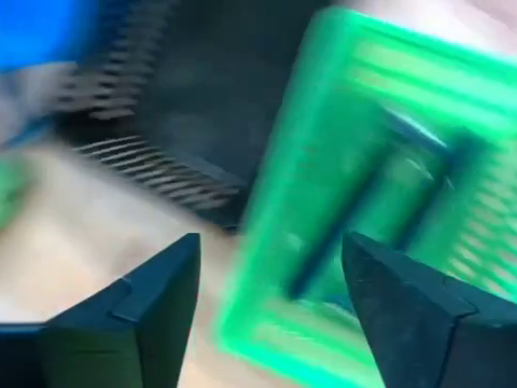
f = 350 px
Q: The green basket at (409,162) relative to the end effector axis, up/down, as seen from the wrist camera, in millimetres?
A: up 7 mm
Q: What lateral offset separates the green basket at (409,162) from the gripper's fingertips, in millimetres?
A: right 75 mm
